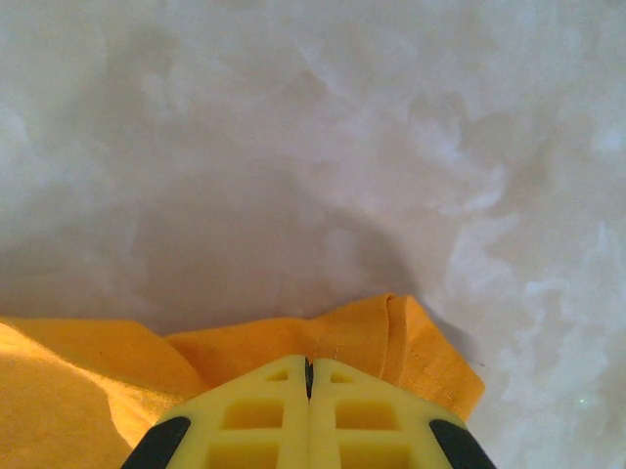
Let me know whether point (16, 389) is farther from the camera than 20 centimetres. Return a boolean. false
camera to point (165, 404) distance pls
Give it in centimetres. about 11.4 centimetres
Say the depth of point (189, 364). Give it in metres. about 0.125 metres
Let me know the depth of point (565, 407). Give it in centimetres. about 16.9 centimetres
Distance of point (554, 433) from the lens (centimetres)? about 16.9 centimetres
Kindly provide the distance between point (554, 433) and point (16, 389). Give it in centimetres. about 21.2 centimetres
